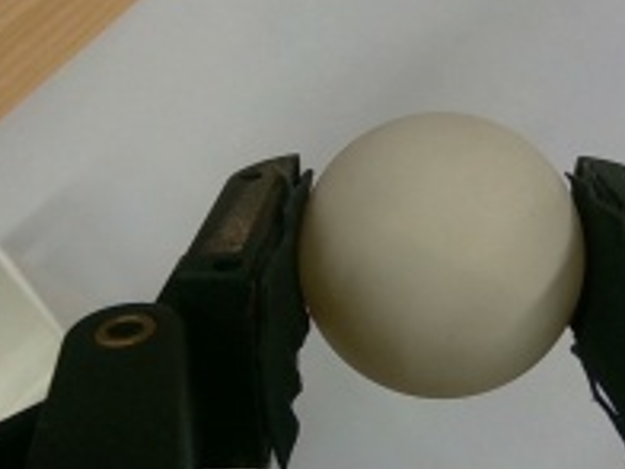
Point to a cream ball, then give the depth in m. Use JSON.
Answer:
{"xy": [438, 250], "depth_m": 0.085}

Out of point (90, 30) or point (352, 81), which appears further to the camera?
point (90, 30)

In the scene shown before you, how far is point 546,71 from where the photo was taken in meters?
0.314

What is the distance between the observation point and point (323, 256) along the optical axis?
93mm

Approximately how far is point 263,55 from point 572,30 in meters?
0.152

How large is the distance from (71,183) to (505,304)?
29.2 centimetres

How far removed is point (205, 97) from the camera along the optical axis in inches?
13.48

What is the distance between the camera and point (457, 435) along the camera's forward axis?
27.6cm

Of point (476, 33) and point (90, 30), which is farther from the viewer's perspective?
point (90, 30)

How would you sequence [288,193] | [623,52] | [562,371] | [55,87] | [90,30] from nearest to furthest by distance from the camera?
[288,193], [562,371], [623,52], [55,87], [90,30]

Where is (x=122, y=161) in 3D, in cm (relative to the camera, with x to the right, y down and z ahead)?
(-9.0, -3.6, 33.9)

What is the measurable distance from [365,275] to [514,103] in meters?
0.249

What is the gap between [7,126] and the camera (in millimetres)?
357

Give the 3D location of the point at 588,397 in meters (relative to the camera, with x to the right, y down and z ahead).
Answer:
(0.110, 0.065, 0.271)

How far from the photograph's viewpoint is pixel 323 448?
28.4 cm

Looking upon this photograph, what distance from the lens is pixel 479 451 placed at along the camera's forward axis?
0.273 meters

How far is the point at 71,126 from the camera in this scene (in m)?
0.350
